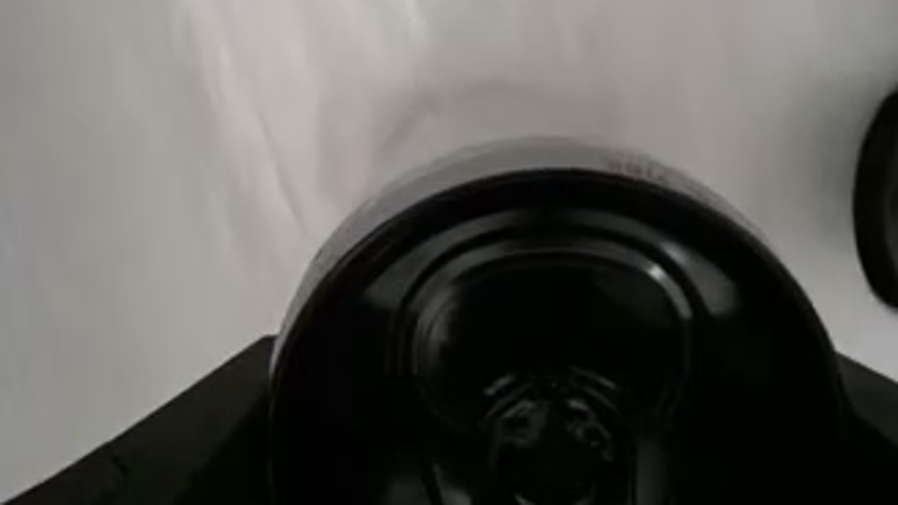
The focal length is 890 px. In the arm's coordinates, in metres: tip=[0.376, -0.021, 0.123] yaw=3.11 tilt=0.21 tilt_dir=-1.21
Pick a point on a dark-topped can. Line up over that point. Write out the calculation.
Dark-topped can: at (550, 435)
Going straight down, the gripper lands at: (507, 371)
Error right in the image ≈ 0.004 m
Error up in the image ≈ 0.003 m
Image right, in the arm's axes = (cos(yaw), sin(yaw)) = (cos(3.11), sin(3.11)) = (-1.000, 0.032)
Image up, in the arm's axes = (-sin(yaw), cos(yaw)) = (-0.032, -1.000)
Move = error right × image right + error up × image up = 0.004 × (-1.000, 0.032) + 0.003 × (-0.032, -1.000) = (-0.004, -0.003) m
Target = tip + move = (0.376, -0.021) + (-0.004, -0.003) = (0.372, -0.024) m
Distance to move = √((-0.004)² + (-0.003)²) = 0.005 m
Lined up to begin with (within 0.02 m)? 0.005 < 0.02, so yes
